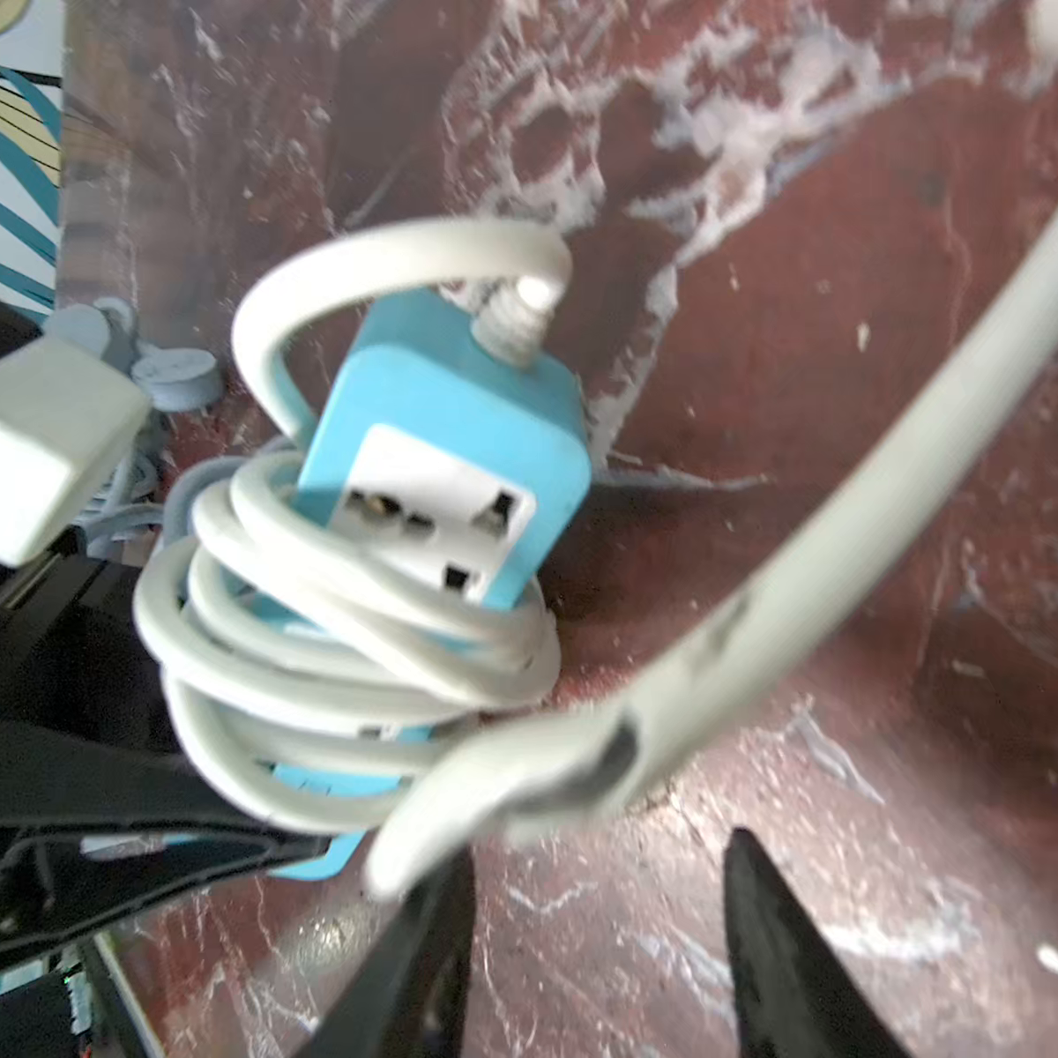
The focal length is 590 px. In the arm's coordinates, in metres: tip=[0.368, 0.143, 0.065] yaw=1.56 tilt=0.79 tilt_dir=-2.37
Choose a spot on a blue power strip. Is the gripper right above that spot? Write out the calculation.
Blue power strip: at (443, 432)
Where the gripper would land: (732, 765)
Offset right in the image ≈ -0.025 m
Offset up in the image ≈ 0.065 m
Image right, in the arm's axes = (cos(yaw), sin(yaw)) = (cos(1.56), sin(1.56)) = (0.011, 1.000)
Image up, in the arm's axes = (-sin(yaw), cos(yaw)) = (-1.000, 0.011)
Move = offset right × image right + offset up × image up = -0.025 × (0.011, 1.000) + 0.065 × (-1.000, 0.011) = (-0.065, -0.024) m
New position = tip + move = (0.368, 0.143) + (-0.065, -0.024) = (0.303, 0.119) m
Distance to move = √((-0.065)² + (-0.024)²) = 0.069 m
Lined up (within 0.02 m)? 0.069 ≥ 0.02, so no
